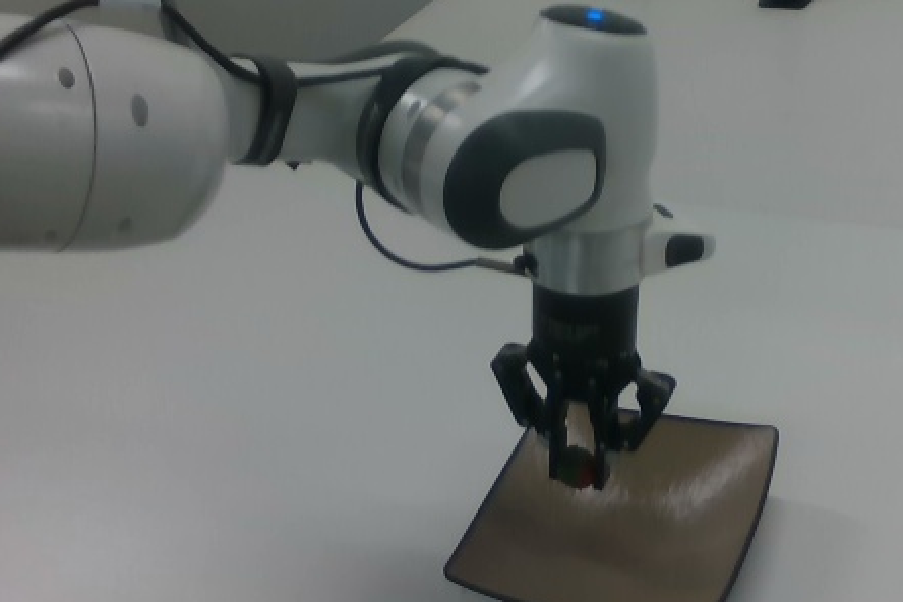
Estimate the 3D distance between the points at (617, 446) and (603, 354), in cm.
9.2
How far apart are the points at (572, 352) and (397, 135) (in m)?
0.203
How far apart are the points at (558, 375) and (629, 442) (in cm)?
7.2
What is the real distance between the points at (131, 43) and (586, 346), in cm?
38.0
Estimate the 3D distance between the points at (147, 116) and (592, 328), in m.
0.364
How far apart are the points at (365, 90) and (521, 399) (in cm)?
26.7
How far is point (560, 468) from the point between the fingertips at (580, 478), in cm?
1.7
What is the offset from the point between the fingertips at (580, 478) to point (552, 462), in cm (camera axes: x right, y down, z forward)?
-2.2, -1.4, -1.1
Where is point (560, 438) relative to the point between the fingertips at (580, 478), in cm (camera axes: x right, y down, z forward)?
-1.6, -3.3, -1.3
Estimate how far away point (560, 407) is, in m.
0.893
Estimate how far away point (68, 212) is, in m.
0.551
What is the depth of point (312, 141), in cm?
76.3
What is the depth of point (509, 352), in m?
0.904
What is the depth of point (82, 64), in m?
0.549
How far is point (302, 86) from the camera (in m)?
0.743
